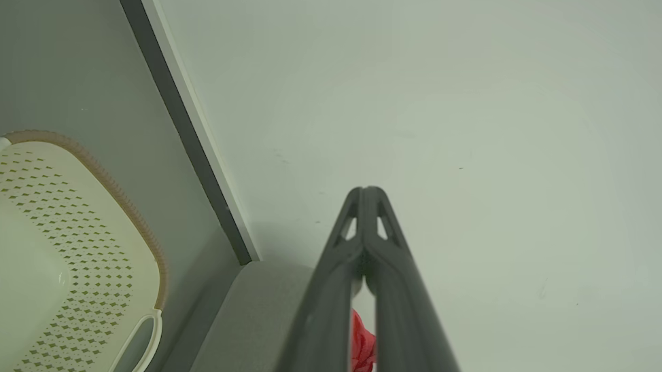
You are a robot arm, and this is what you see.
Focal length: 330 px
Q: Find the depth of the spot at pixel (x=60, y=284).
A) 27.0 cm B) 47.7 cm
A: B
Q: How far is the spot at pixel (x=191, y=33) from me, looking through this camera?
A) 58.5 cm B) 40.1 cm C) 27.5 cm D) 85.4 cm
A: A
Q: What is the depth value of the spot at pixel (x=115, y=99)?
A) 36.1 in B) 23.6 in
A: B
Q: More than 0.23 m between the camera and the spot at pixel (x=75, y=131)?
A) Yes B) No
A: A
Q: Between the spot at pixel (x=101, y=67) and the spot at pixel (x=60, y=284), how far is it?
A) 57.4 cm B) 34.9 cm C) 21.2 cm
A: B
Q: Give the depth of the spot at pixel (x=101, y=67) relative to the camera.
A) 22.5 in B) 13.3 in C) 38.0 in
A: A
